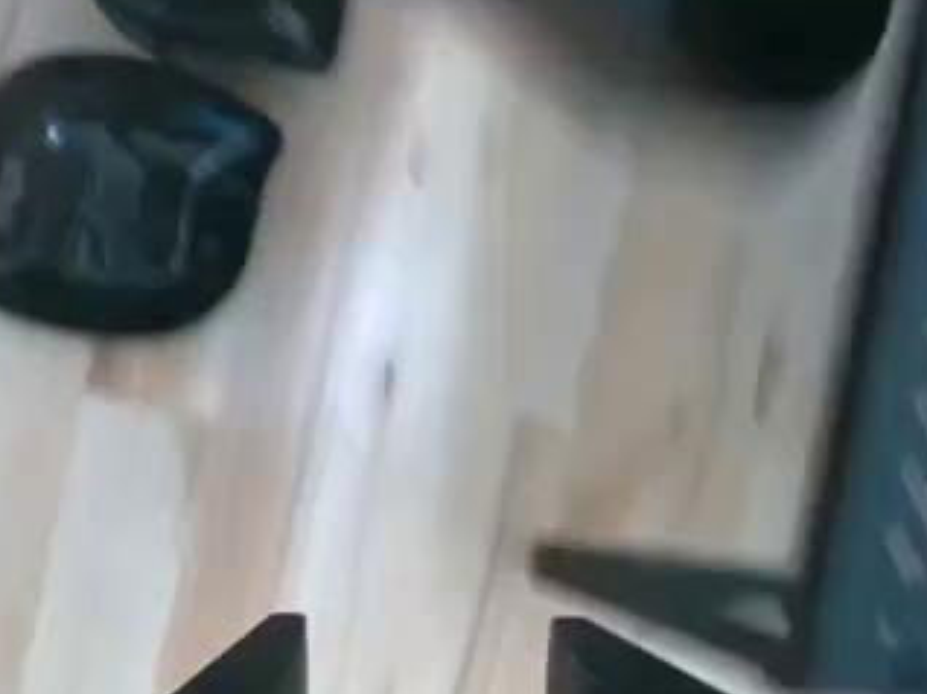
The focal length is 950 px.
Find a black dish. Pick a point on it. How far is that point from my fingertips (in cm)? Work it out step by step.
Where the fingertips would meet: pixel (433, 654), depth ≈ 10.9 cm
Black dish: pixel (225, 7), depth ≈ 29.2 cm
Ahead = object depth - fingertip depth = 29.2 - 10.9 = 18.3 cm
Right of the fingertips ≈ -4.6 cm
Down from the fingertips ≈ -16.9 cm
Total distance = √(ahead² + right² + down²) = √(18.3² + (-4.6)² + (-16.9)²) = 25.3 cm
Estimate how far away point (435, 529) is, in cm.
35.3
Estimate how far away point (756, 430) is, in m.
0.385
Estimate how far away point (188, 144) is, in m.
0.292
